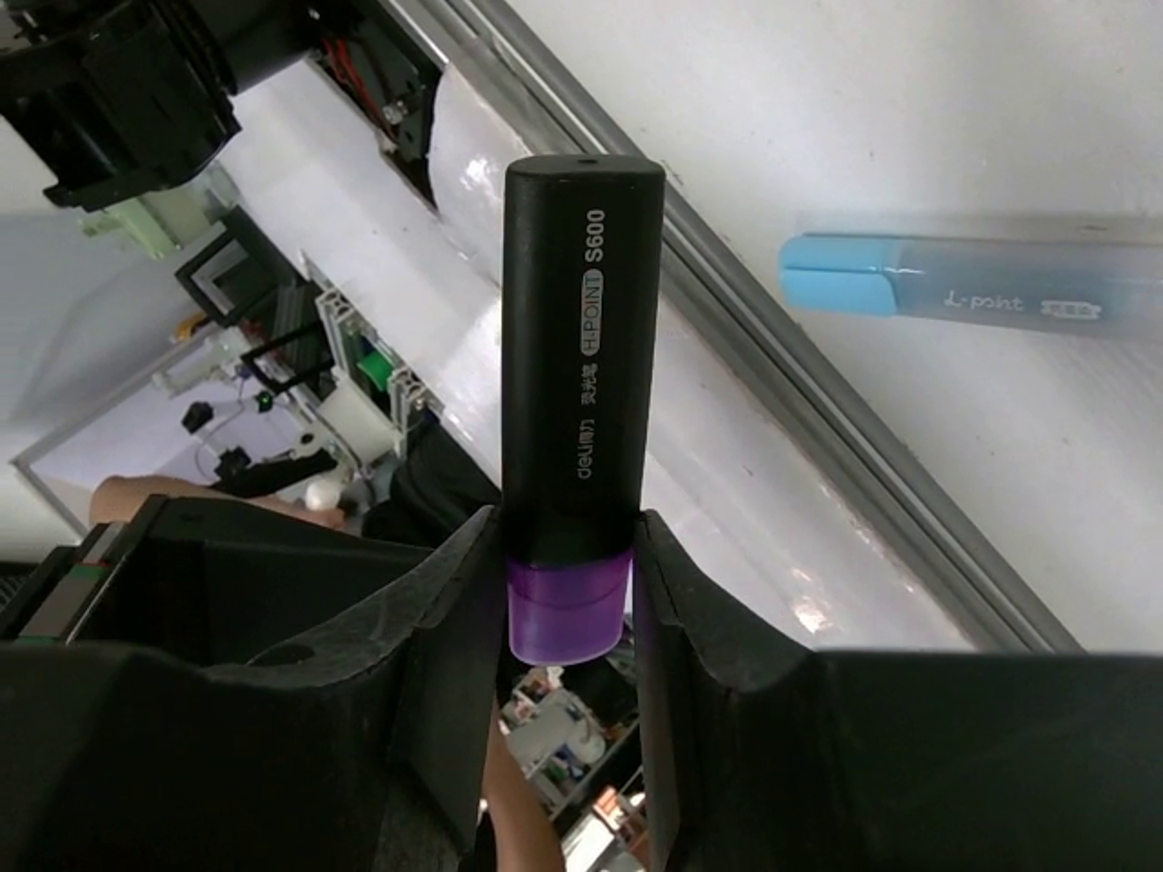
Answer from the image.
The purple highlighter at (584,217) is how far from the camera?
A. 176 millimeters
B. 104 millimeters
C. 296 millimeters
B. 104 millimeters
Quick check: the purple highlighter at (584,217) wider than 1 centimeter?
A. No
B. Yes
B. Yes
